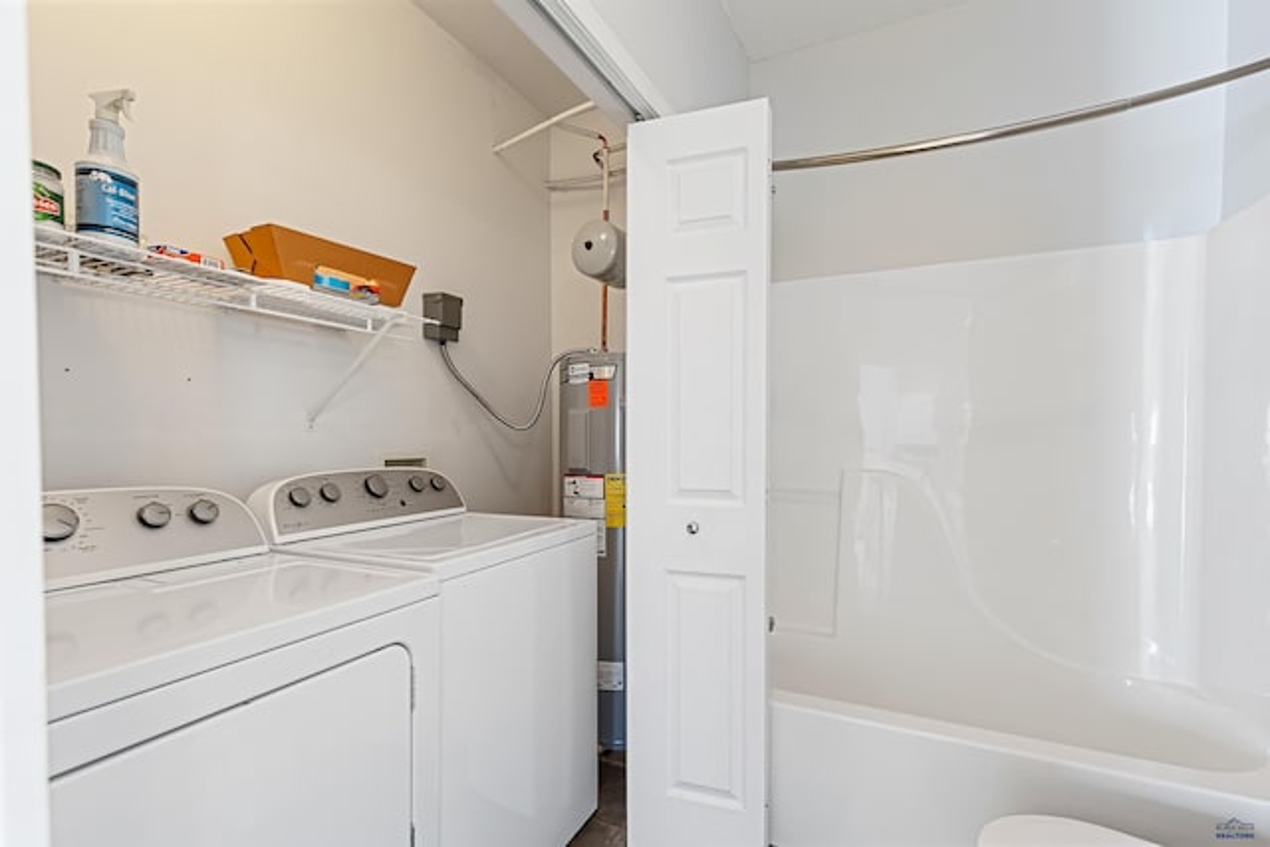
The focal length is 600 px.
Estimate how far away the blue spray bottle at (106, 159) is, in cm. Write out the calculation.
Endpoints: (109, 90), (109, 238)
Real span ≈ 26.0 cm
Span in pixels = 238 - 90 = 148 px
Depth = focal length × real span / span in pixels = 600 × 26.0 / 148 = 105.4 cm
